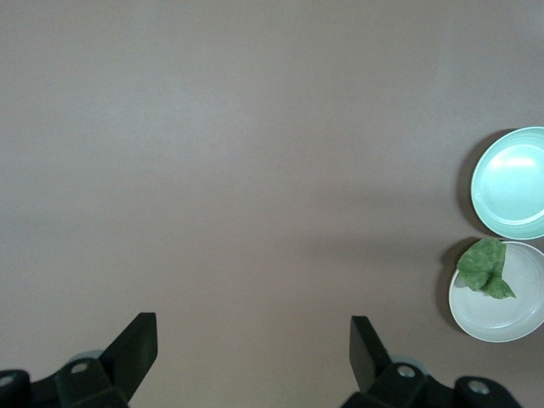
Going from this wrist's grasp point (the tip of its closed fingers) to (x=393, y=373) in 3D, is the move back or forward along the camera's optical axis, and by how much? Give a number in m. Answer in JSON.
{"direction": "back", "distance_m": 0.060}

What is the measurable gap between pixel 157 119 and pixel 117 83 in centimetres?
9.2

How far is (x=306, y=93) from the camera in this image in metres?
0.576

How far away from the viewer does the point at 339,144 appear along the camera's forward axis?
590mm

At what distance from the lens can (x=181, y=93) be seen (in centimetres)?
57.9

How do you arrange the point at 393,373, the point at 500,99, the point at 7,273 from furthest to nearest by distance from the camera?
the point at 7,273
the point at 500,99
the point at 393,373

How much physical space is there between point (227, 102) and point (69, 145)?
300mm

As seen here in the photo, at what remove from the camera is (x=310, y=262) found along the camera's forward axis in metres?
0.625

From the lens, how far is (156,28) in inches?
22.14

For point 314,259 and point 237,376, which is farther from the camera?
point 237,376

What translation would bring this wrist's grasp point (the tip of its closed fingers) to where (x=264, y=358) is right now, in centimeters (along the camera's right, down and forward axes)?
(-1.0, 24.0, 49.4)

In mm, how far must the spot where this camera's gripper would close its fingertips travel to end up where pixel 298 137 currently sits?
467

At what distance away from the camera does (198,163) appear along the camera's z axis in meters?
0.598

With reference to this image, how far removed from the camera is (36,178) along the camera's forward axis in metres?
0.606

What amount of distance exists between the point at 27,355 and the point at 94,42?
0.625 m

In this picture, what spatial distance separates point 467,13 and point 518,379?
0.700 m

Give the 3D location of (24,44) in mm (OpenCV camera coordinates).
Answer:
(-435, -283, 569)

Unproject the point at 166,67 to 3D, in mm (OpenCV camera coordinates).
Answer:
(-190, -245, 572)

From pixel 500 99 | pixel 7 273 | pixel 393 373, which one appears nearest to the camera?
pixel 393 373

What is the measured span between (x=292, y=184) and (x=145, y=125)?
0.284 m

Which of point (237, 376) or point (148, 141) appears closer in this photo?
point (148, 141)

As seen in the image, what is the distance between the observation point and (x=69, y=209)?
0.615m

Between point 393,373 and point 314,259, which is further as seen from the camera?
point 314,259

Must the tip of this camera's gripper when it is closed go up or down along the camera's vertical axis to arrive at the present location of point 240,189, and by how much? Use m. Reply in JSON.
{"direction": "up", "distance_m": 0.095}

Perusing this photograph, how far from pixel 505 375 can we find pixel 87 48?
3.293ft

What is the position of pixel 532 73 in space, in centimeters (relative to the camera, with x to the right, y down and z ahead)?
(44.6, -23.2, 56.5)

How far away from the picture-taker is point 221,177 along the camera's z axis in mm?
602
